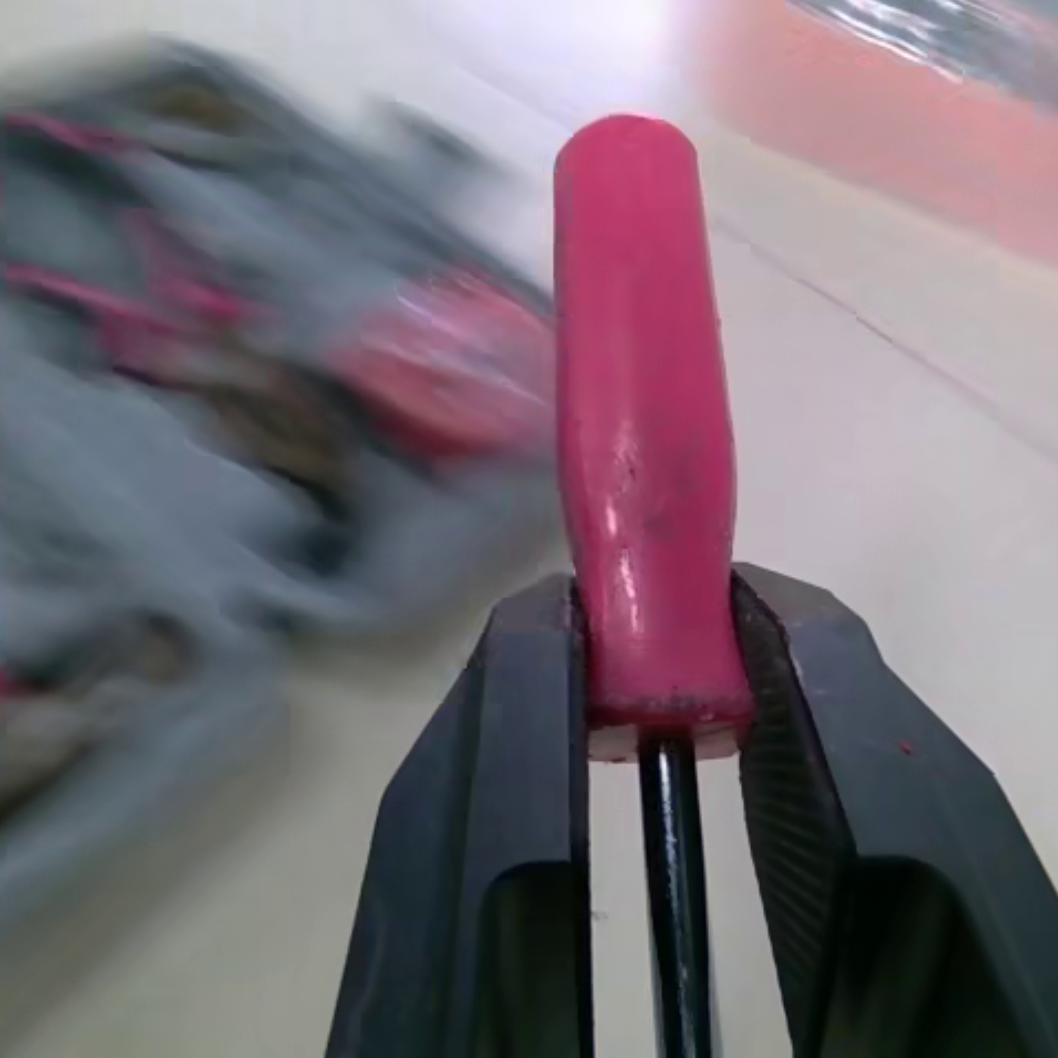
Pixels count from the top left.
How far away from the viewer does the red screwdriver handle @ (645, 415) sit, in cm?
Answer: 9.8
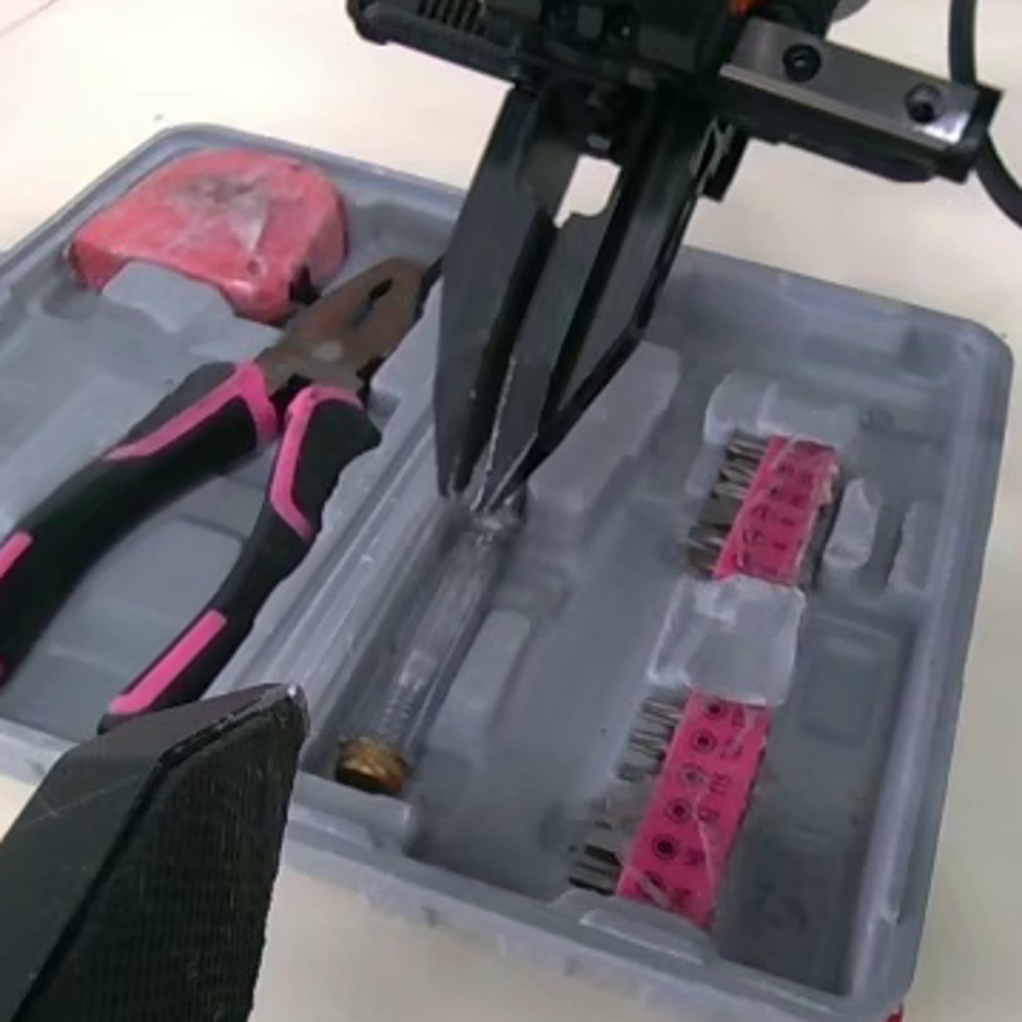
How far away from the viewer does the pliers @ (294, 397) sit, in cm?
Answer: 26.2
